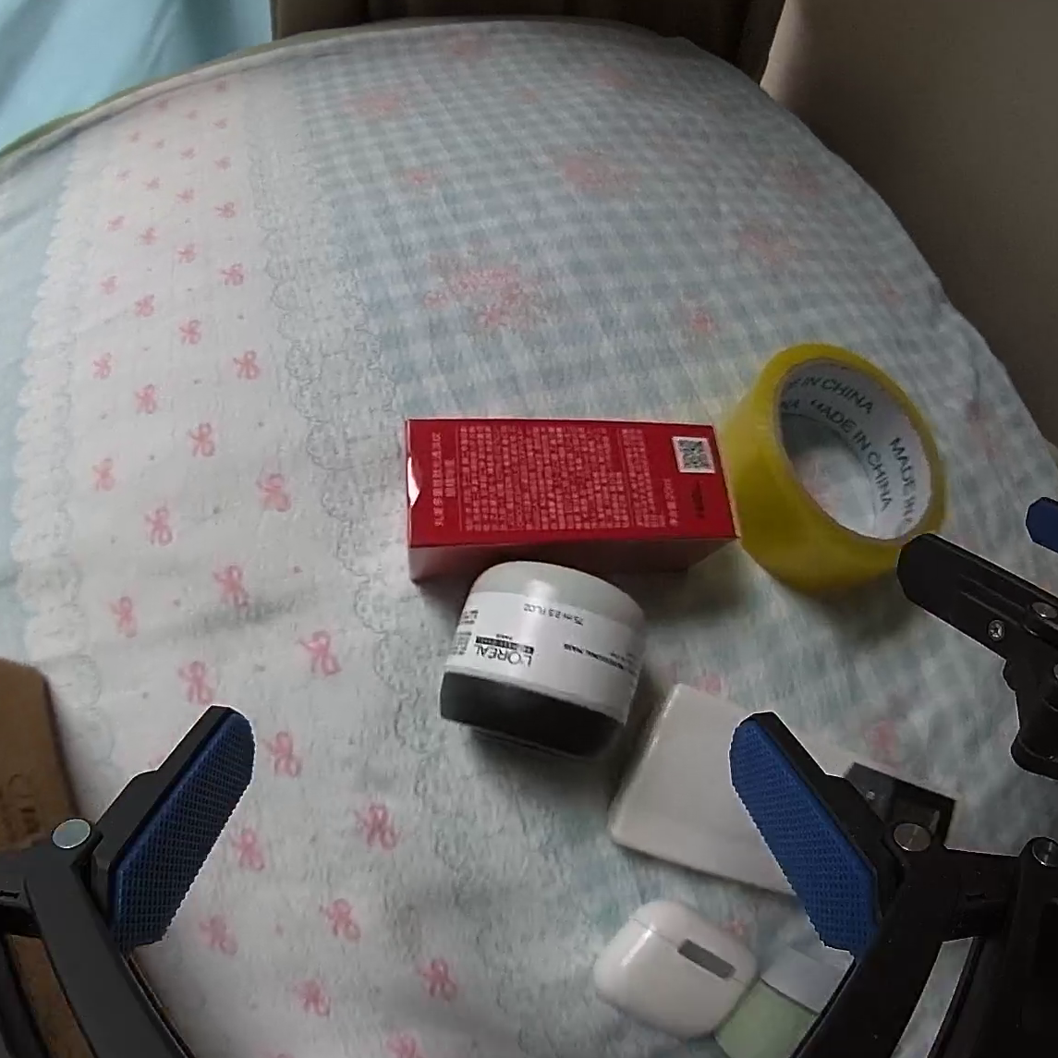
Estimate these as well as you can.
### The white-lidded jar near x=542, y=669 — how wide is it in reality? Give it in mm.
54 millimetres

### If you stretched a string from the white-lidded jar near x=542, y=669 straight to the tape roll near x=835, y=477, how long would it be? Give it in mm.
173 millimetres

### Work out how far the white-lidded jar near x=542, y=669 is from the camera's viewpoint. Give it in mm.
152 millimetres

